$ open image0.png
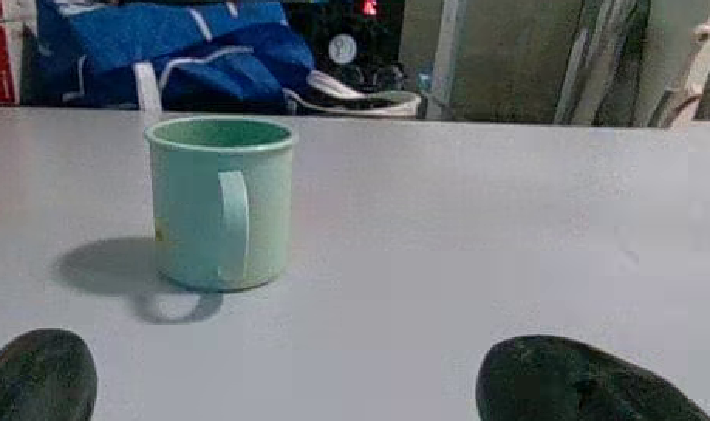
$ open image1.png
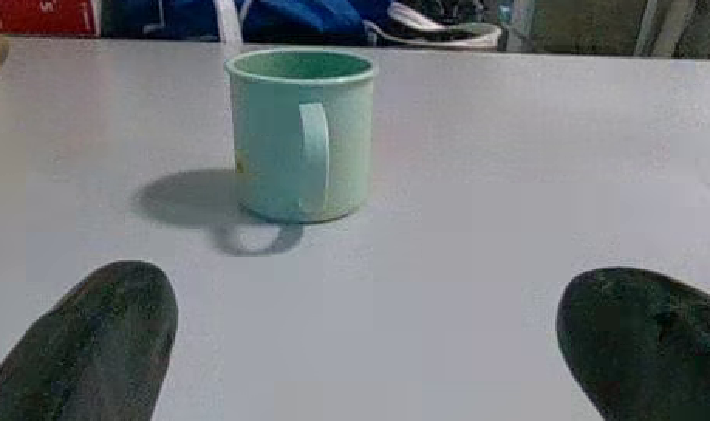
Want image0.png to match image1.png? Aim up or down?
Down.
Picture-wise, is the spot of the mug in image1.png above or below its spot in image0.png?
Above.
